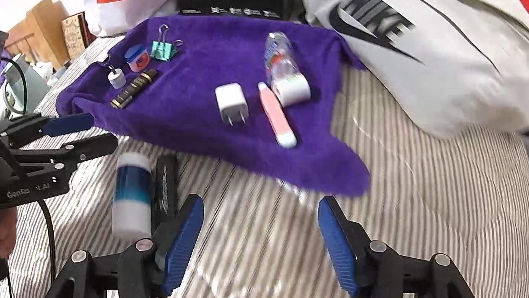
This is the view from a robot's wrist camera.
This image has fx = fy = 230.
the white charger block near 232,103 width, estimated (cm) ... 2.7
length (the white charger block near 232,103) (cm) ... 4.2
